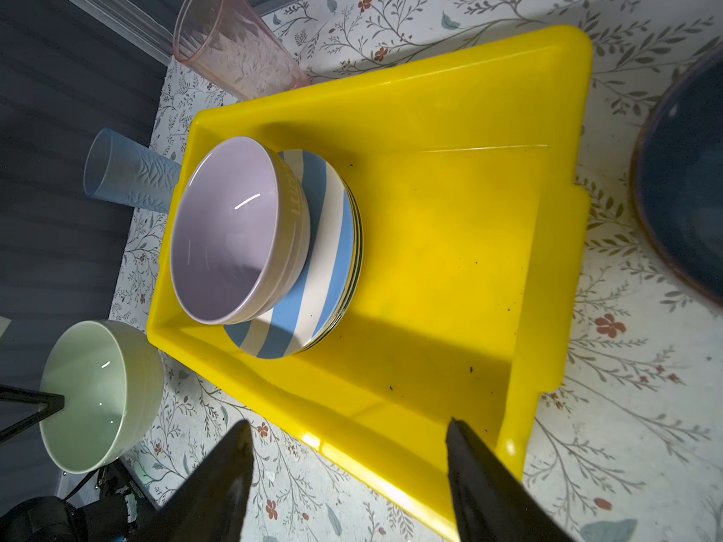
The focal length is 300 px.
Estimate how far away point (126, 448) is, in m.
0.34
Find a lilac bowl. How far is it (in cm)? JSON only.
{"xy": [242, 219], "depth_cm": 32.2}
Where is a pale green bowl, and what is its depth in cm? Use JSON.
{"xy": [103, 366], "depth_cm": 40.9}
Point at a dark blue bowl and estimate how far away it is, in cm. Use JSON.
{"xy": [694, 219], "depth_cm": 18.1}
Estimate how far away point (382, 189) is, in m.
0.30
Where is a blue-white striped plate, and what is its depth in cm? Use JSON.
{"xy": [296, 324], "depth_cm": 28.5}
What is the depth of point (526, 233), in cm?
23.0
